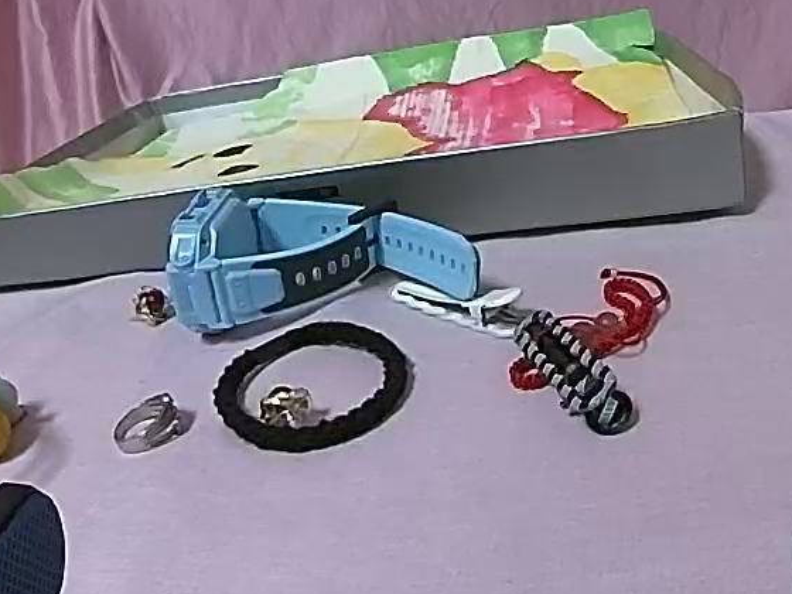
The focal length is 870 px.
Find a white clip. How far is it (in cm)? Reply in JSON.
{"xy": [490, 314], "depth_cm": 26.4}
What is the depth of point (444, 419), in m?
0.225
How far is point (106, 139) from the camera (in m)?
0.525
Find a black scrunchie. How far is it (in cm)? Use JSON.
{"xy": [381, 347], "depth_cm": 25.5}
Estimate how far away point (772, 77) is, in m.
1.077
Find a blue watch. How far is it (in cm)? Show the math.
Location: (239, 269)
Endpoints: (167, 266), (446, 229)
Size in the image = √((446 − 167)² + (266 − 229)²) = 281 px
Actual size ≈ 9.1 cm
Distance = focal length × actual size / size in the image = 870 × 9.1 / 281 = 28.2 cm
